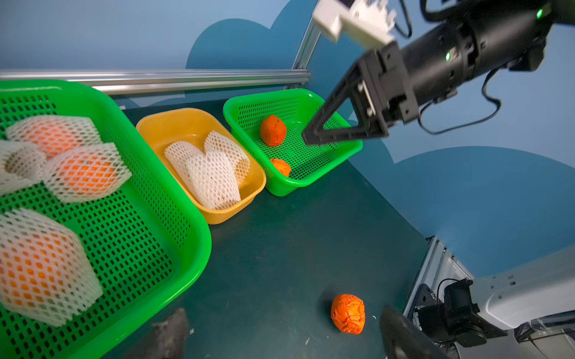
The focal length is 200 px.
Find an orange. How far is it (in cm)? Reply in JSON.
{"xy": [348, 308], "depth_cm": 34.6}
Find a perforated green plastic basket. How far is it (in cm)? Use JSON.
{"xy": [294, 105], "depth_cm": 61.2}
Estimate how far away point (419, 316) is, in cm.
42.5
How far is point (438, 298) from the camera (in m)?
0.500
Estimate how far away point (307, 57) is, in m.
0.697
